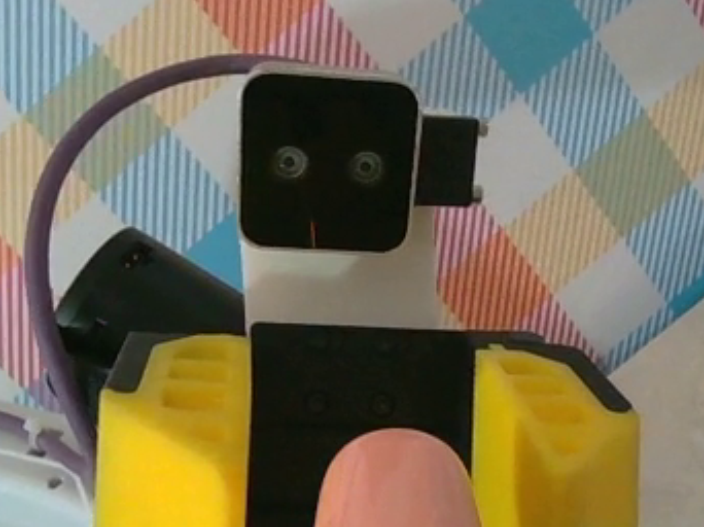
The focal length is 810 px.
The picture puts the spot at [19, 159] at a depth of 0.712 meters.
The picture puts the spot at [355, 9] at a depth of 0.718 meters.
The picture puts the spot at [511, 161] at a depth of 0.760 meters.
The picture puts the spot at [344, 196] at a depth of 0.193 meters.
